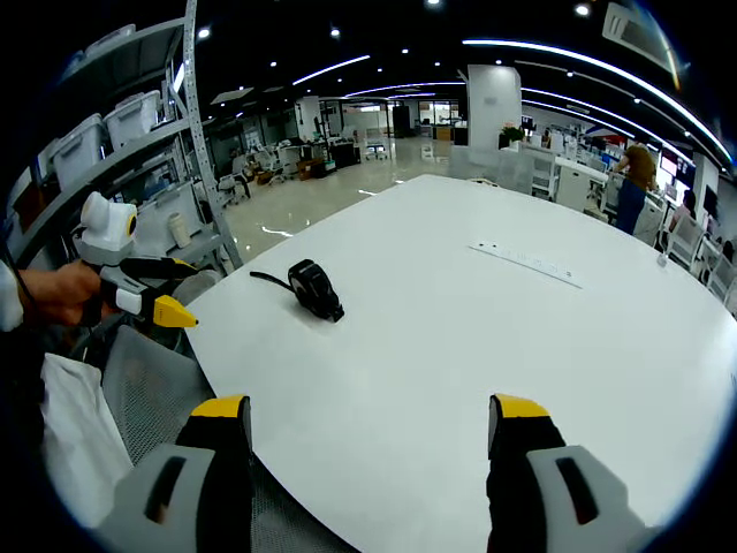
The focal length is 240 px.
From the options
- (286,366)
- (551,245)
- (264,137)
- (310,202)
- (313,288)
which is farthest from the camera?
(264,137)

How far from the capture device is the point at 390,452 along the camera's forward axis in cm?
22.5

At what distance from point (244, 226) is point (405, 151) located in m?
4.264

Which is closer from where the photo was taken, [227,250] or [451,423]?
[451,423]

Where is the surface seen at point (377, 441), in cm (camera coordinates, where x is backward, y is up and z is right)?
(-23.6, -18.0, 0.4)

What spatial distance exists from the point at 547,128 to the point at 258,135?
24.224 feet

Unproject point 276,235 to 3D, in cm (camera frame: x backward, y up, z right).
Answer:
(-263.2, 56.1, -111.8)

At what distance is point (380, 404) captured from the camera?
275mm

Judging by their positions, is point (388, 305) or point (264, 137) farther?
point (264, 137)

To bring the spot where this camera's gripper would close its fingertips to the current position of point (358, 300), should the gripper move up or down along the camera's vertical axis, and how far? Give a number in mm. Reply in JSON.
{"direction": "up", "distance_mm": 33}

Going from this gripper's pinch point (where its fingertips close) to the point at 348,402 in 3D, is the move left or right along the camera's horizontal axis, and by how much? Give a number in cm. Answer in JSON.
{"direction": "left", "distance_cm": 3.6}

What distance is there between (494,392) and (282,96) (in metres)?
7.229

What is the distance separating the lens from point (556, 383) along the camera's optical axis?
251 mm

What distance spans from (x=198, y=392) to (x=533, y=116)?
7.042 m

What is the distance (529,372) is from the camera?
0.904 ft

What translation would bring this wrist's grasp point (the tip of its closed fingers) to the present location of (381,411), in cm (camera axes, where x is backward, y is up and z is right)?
(-14.2, -9.4, 0.6)

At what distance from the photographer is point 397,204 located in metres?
0.791

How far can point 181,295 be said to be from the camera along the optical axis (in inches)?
44.14

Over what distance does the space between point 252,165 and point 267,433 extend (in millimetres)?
5924

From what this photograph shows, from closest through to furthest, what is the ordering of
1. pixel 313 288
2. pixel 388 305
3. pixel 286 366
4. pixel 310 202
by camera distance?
pixel 286 366
pixel 313 288
pixel 388 305
pixel 310 202

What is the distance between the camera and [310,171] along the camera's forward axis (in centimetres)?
446.8

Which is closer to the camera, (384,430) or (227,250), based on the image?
(384,430)

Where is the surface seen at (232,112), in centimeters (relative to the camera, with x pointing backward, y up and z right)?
(-438.6, 450.6, -370.9)

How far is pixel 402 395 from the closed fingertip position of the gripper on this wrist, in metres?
0.178

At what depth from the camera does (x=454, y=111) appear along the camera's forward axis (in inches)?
193.28

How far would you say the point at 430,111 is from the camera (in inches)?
202.60

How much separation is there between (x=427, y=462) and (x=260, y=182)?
5.692 m
